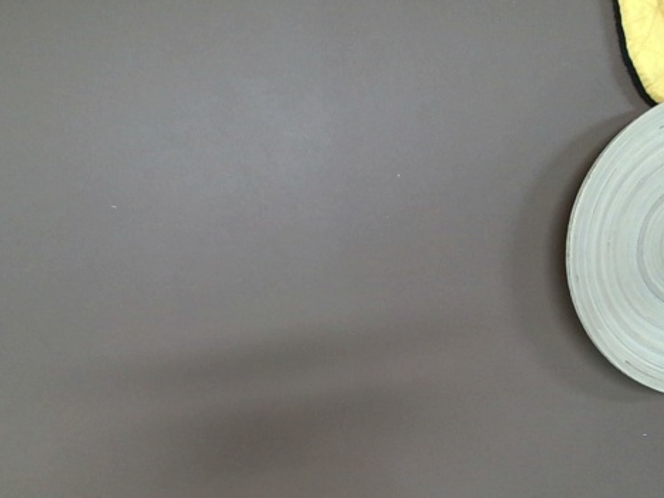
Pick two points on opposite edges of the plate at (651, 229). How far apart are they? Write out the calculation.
Physical span ≈ 26.6 cm
Edges: (650, 109), (650, 386)
Apparent span = 386 − 109 = 277 px
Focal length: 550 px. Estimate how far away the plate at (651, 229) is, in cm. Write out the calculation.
Distance from the camera = focal length × physical span ÷ apparent span = 550 × 26.6 ÷ 277 = 52.8 cm
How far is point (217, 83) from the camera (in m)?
0.52
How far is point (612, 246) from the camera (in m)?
0.53
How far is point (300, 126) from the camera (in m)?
0.53
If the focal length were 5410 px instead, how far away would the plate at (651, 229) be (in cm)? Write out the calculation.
Distance from the camera = focal length × physical span ÷ apparent span = 5410 × 26.6 ÷ 277 = 519.5 cm
